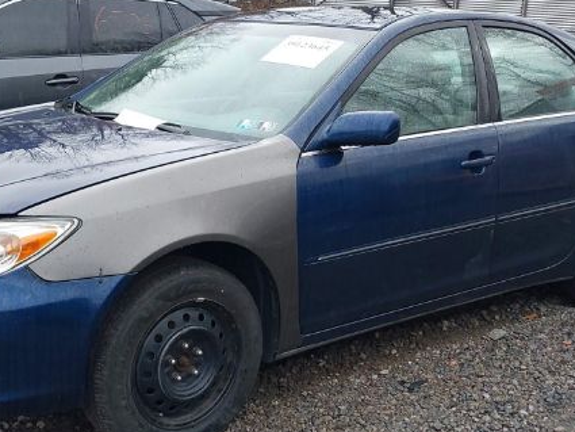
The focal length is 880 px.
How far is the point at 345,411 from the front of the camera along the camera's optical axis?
372cm

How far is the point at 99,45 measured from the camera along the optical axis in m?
6.86

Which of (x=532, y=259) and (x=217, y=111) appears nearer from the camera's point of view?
(x=217, y=111)

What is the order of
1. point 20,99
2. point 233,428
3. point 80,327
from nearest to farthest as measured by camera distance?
point 80,327 < point 233,428 < point 20,99

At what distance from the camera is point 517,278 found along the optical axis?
457 centimetres

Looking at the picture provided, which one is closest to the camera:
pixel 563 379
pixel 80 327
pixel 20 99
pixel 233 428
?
pixel 80 327

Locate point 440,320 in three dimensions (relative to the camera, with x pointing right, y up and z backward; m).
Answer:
(0.83, -0.57, -4.80)

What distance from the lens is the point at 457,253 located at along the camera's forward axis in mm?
4144

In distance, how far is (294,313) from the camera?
355cm

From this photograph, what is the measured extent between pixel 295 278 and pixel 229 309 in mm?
341

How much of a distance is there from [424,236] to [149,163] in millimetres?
1359

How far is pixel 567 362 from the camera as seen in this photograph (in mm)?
4377

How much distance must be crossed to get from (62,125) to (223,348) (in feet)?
4.15

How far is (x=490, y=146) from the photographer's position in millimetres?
4207

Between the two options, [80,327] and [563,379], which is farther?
[563,379]

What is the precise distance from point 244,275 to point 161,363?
0.52m

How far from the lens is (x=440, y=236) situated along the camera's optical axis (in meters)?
4.02

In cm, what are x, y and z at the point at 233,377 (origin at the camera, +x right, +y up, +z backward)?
(-21, -63, -341)

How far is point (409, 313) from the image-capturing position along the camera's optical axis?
4057mm

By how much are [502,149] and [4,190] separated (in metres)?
2.38

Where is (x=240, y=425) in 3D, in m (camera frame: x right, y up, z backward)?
(-0.19, -0.85, -3.54)

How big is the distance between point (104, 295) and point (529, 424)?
1.92 meters
